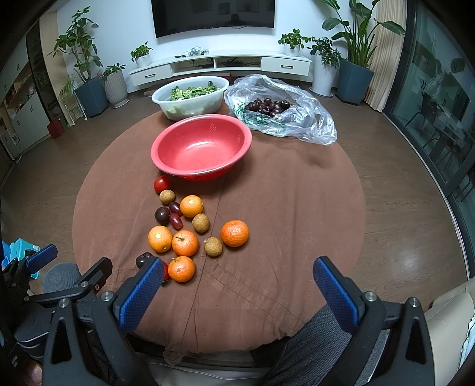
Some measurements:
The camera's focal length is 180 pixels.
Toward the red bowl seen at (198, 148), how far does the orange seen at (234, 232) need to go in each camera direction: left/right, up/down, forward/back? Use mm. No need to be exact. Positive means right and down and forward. [-84, -165, 147]
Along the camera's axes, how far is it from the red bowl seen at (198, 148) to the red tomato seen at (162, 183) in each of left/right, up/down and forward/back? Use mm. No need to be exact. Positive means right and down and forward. [-46, 89, -84]
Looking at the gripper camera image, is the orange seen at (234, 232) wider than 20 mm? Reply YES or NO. YES
